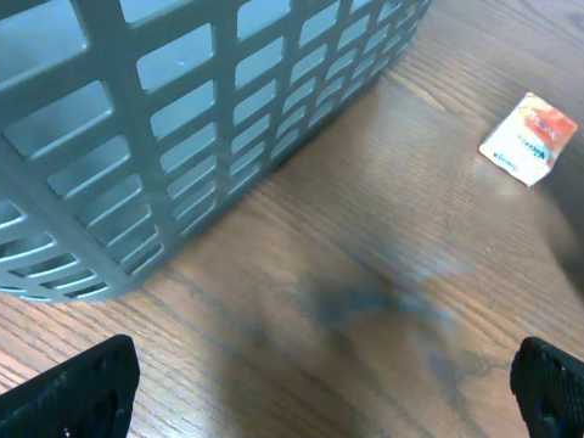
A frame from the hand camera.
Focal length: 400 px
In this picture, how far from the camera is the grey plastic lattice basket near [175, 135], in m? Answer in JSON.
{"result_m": 0.145}
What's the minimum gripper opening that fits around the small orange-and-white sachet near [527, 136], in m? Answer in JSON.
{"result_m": 0.053}
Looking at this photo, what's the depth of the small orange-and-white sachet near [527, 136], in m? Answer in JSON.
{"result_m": 0.324}
